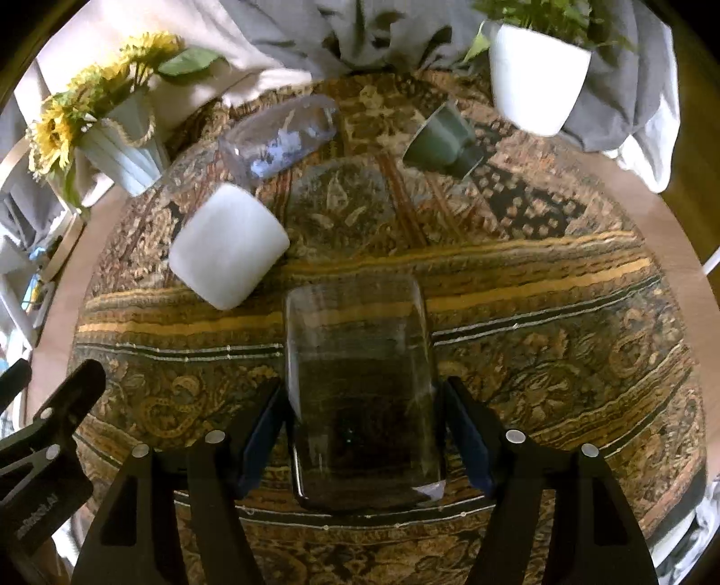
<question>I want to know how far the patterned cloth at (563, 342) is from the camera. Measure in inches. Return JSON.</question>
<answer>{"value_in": 5.7}</answer>
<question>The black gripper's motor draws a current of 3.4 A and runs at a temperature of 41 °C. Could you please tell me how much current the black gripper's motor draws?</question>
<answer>The black gripper's motor draws a current of 3.4 A.</answer>
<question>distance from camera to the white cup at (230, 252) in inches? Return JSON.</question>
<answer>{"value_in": 5.8}</answer>
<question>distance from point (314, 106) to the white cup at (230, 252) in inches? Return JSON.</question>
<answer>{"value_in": 7.6}</answer>
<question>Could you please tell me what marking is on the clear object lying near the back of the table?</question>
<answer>It has a pale blue decorative design on its side.</answer>
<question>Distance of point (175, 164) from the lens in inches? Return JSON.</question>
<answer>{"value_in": 13.3}</answer>
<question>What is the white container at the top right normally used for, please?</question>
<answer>Holding a potted plant.</answer>
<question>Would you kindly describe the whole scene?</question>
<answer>A black gripper reaches over a round table covered with an ornate brown and gold cloth, with a clear container between its fingers. A white cup-shaped object, a clear object and a small dark green one lie further back. Yellow flowers stand at the upper left and a leafy green plant at the upper right, with grey and white fabric behind.</answer>
